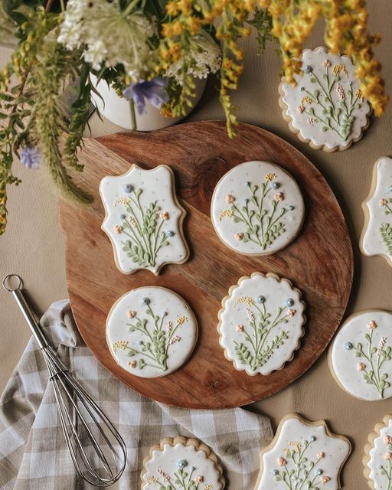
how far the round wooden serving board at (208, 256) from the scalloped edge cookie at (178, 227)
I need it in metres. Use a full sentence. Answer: Taking depth into account, the round wooden serving board at (208, 256) and the scalloped edge cookie at (178, 227) are 0.036 m apart.
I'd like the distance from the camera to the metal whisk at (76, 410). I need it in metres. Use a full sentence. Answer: The metal whisk at (76, 410) has a depth from the camera of 0.678 m.
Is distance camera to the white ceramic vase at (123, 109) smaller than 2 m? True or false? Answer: True.
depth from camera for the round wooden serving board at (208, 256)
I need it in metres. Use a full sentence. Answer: The camera is separated from the round wooden serving board at (208, 256) by 0.667 m.
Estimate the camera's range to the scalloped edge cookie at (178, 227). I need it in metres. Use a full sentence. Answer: In this image, the depth of the scalloped edge cookie at (178, 227) is roughly 0.658 m.
